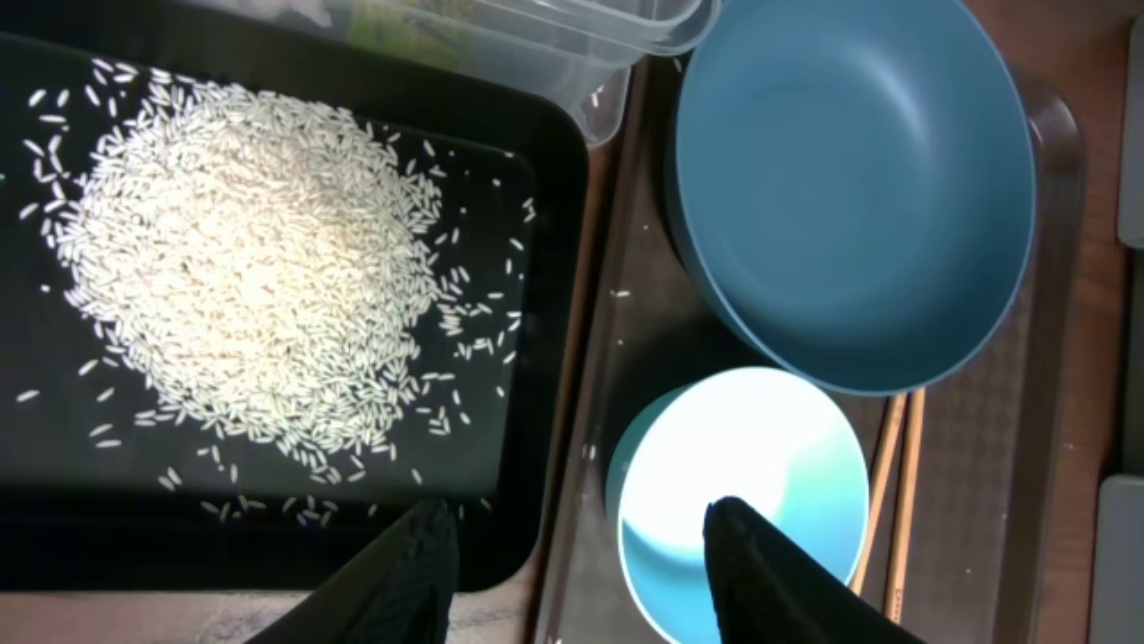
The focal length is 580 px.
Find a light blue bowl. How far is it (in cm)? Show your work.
Location: (744, 437)
Endpoints: (621, 550), (856, 442)
Span in the image = √((856 − 621)² + (550 − 442)²) = 259 px
Actual span ≈ 11.5 cm
Depth = focal length × actual span ÷ span in the image = 580 × 11.5 ÷ 259 = 25.8 cm
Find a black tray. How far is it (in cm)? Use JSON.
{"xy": [100, 530], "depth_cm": 20.8}
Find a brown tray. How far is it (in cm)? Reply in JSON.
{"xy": [662, 342], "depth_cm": 27.9}
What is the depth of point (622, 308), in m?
0.273
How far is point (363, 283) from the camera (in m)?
0.237
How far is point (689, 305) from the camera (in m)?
0.284
